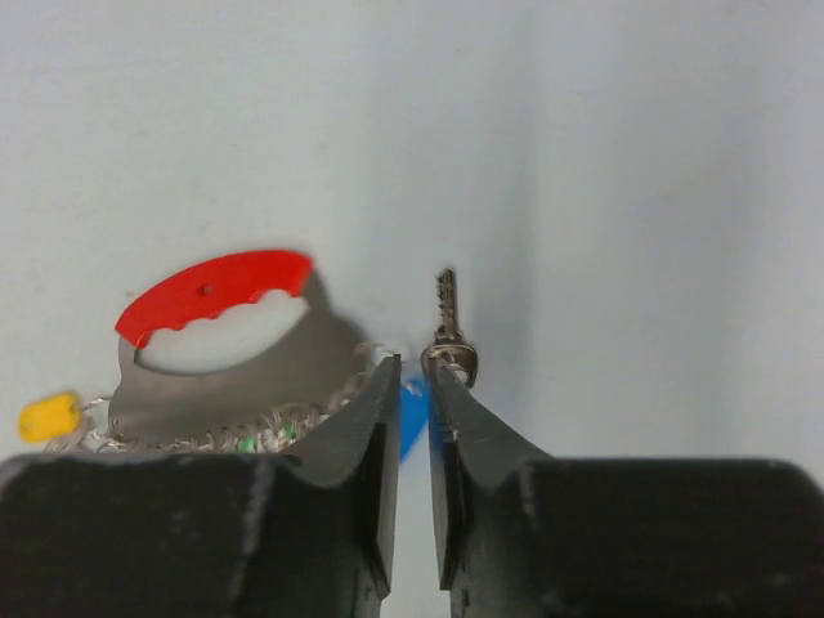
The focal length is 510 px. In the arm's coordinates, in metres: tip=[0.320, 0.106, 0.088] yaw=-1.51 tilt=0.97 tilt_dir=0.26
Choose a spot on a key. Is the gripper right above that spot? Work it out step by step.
Key: pixel (451, 346)
Spot straight below the gripper: (464, 358)
Offset right in the image ≈ -0.007 m
Offset up in the image ≈ 0.005 m
Image right, in the arm's axes = (cos(yaw), sin(yaw)) = (cos(-1.51), sin(-1.51)) = (0.061, -0.998)
Image up, in the arm's axes = (-sin(yaw), cos(yaw)) = (0.998, 0.061)
Move = offset right × image right + offset up × image up = -0.007 × (0.061, -0.998) + 0.005 × (0.998, 0.061) = (0.005, 0.007) m
Goal = tip + move = (0.320, 0.106) + (0.005, 0.007) = (0.325, 0.113) m
Length of the move = √(0.005² + 0.007²) = 0.009 m
Lined up (within 0.02 m)? 0.009 < 0.02, so yes
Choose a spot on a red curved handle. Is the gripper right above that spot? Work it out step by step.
Red curved handle: pixel (219, 283)
Spot straight below the gripper: (464, 358)
Offset right in the image ≈ -0.126 m
Offset up in the image ≈ 0.038 m
Image right, in the arm's axes = (cos(yaw), sin(yaw)) = (cos(-1.51), sin(-1.51)) = (0.061, -0.998)
Image up, in the arm's axes = (-sin(yaw), cos(yaw)) = (0.998, 0.061)
Move = offset right × image right + offset up × image up = -0.126 × (0.061, -0.998) + 0.038 × (0.998, 0.061) = (0.030, 0.128) m
Goal = tip + move = (0.320, 0.106) + (0.030, 0.128) = (0.350, 0.234) m
Length of the move = √(0.030² + 0.128²) = 0.131 m
Lined up (within 0.02 m)? 0.131 ≥ 0.02, so no
